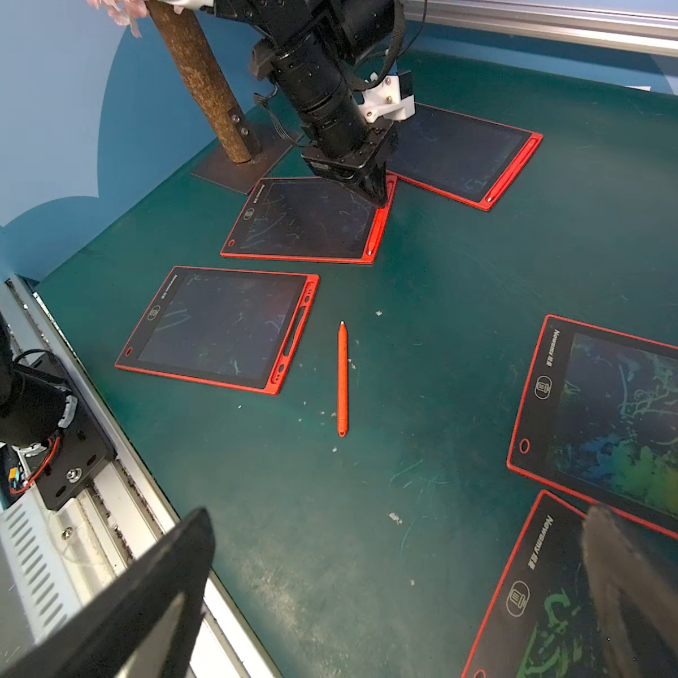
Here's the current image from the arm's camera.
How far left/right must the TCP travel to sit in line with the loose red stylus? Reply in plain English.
Measured sideways from the fingers, the position of the loose red stylus is 5.0 centimeters to the left.
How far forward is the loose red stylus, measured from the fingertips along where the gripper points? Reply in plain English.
Along where the gripper points, the separation between its tips and the loose red stylus is 25.6 centimeters.
